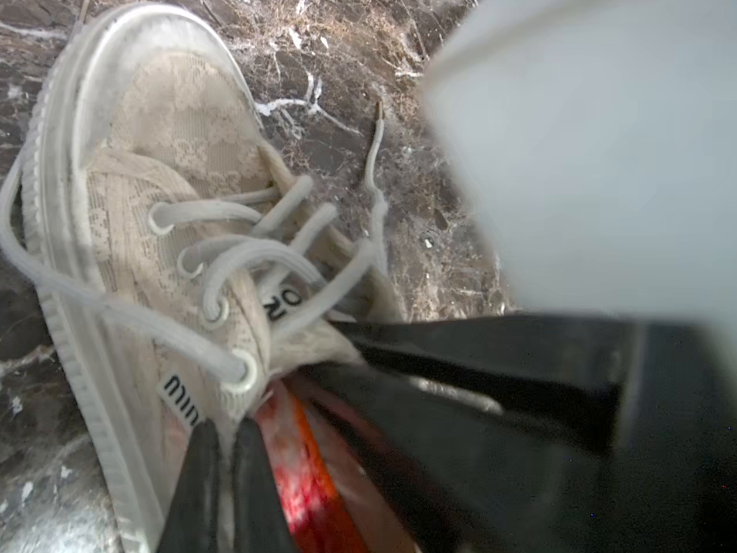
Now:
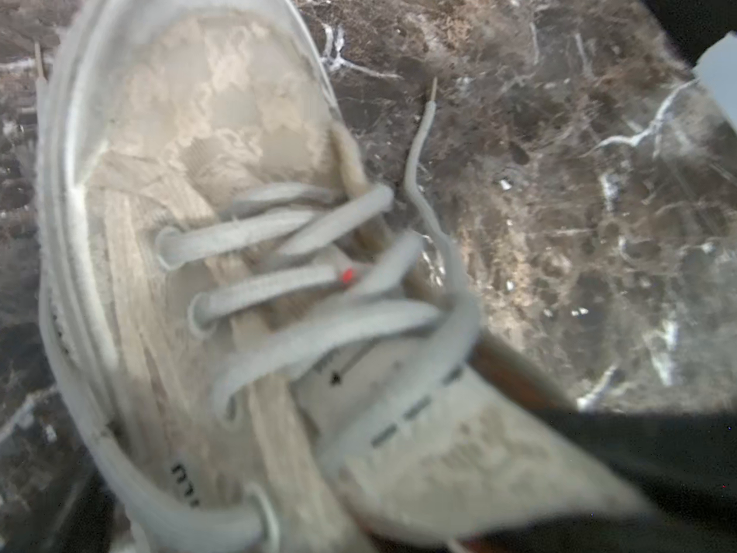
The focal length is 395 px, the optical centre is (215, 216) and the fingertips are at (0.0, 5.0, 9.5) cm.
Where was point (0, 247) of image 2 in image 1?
out of view
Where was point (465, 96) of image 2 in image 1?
[407, 162]
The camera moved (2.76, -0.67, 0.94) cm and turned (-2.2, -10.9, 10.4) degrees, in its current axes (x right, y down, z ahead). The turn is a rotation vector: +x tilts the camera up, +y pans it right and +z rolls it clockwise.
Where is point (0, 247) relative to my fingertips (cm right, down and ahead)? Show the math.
Same point in image 1: out of view, so can't triangulate
Depth by eye ~ 15.0 cm
Right of the camera = (x - centre x) * depth / focal length = (0 - 215) * 15.0 / 395 = -8.2 cm
Down from the camera = (y - centre y) * depth / focal length = (247 - 216) * 15.0 / 395 = 1.2 cm
Offset = (right, down, depth) - fingertips = (-8.2, 1.2, 15.0) - (0.0, 5.0, 9.5) = (-8.2, -3.8, 5.5) cm
Between the fingers? no
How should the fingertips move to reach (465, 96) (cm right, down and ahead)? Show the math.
Same point in image 1: (407, 162)
Lens distortion: small
Corrected for the turn = (407, 162) rotated by (2.2, 10.9, -10.4) degrees = (496, 93)
Disparity in x = 496 - 465 = 31 px
Pixels from centre = 496 - 215 = 281 px
Depth = (focal length * move right - pixels from centre * move ahead) / disparity = (395 * 2.76 - 281 * 0.94) / 31 = (1090.2 - 264.14) / 31 = 826.06 / 31 = 26.6 cm
Right of the camera ~ 16.9 cm
Down from the camera ~ -7.6 cm
Offset = (right, down, depth) - fingertips = (16.9, -7.6, 26.6) - (0.0, 5.0, 9.5) = (16.9, -12.6, 17.1) cm
Between the fingers? no
